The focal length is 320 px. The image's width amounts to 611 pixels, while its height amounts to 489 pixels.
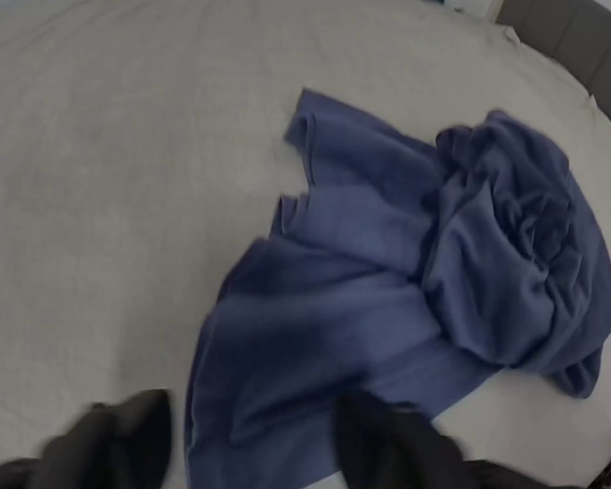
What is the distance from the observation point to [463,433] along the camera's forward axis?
0.147 meters

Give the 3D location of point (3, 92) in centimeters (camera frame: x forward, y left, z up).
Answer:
(22.4, 34.8, 19.1)

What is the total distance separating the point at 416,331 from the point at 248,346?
95mm

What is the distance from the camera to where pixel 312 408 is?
0.477 feet

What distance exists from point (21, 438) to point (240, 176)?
21.1 cm

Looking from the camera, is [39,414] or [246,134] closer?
[39,414]

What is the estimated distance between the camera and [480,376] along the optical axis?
0.542 ft

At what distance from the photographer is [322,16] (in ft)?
1.426

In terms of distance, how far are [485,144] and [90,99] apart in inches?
13.30

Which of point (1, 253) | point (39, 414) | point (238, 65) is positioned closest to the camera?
point (39, 414)

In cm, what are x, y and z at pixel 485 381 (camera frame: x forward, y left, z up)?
(16.6, -11.5, -8.2)

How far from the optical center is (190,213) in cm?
18.6

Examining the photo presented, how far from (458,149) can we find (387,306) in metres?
0.134

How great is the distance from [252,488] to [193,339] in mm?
79

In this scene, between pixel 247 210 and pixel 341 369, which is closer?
pixel 341 369

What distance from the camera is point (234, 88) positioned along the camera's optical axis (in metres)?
0.267

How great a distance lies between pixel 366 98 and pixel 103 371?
0.319 m

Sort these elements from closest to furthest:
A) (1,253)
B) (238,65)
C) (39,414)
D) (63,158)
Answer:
(39,414), (1,253), (63,158), (238,65)

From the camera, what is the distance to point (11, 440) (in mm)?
89

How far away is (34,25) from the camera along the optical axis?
0.349 meters

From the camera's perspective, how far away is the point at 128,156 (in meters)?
0.201

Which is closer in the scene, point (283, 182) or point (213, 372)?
point (213, 372)

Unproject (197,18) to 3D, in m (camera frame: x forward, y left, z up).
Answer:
(0.366, 0.143, 0.334)
